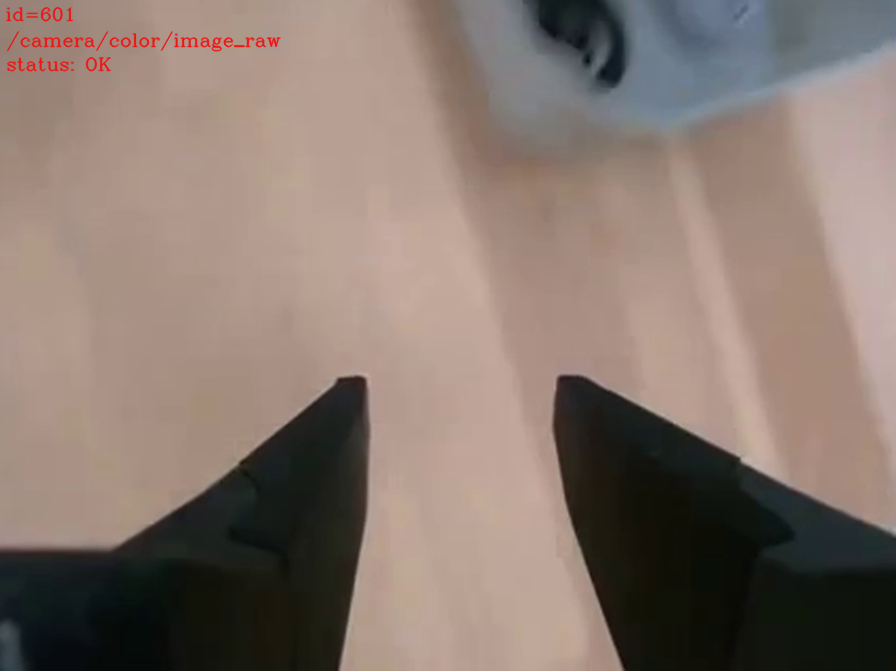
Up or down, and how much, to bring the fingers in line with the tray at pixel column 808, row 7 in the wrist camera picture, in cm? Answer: 7.0 cm up
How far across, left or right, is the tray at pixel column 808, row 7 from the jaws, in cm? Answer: 14.6 cm to the right
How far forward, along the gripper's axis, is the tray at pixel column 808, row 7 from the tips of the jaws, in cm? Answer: 17.8 cm
